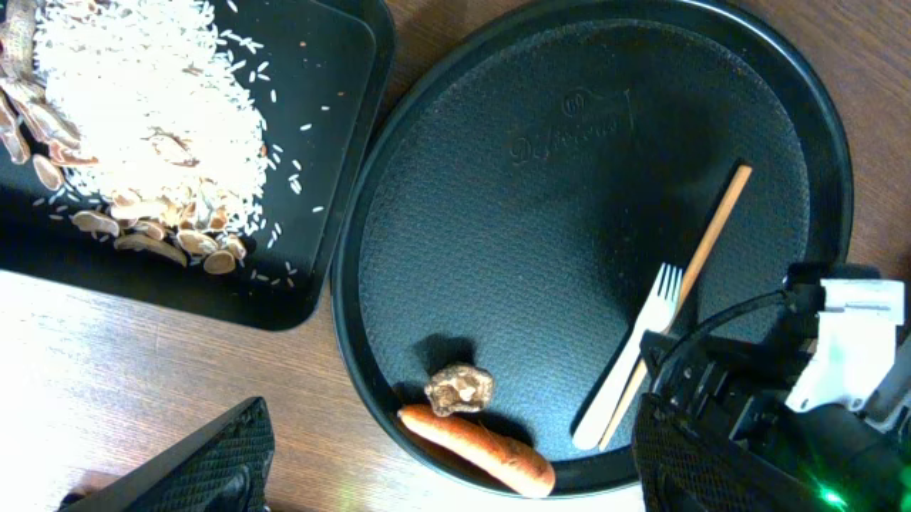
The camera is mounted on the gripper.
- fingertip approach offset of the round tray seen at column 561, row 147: 22.3 centimeters
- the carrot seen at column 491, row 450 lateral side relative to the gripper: right
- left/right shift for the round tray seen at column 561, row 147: 6.7 centimeters to the right
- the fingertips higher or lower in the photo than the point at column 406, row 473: higher
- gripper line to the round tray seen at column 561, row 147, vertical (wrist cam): 0.6 centimeters up
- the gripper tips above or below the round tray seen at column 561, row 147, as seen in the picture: below
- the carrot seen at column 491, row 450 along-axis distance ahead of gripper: 16.6 centimeters
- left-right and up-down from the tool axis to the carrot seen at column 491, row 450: 2.6 centimeters to the right, 19.9 centimeters down
